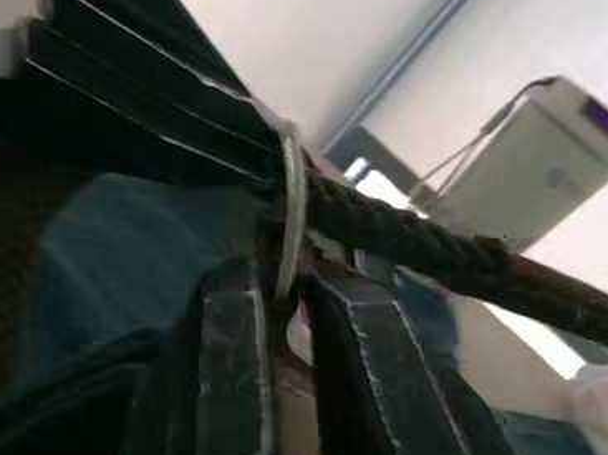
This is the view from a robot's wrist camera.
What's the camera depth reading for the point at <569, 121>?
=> About 47.5cm
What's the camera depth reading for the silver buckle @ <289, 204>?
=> About 10.5cm
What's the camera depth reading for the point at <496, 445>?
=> About 6.7cm
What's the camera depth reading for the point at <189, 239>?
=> About 32.1cm
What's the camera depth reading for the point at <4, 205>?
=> About 10.7cm
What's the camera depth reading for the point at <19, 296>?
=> About 11.1cm
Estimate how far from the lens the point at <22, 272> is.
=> About 11.0cm
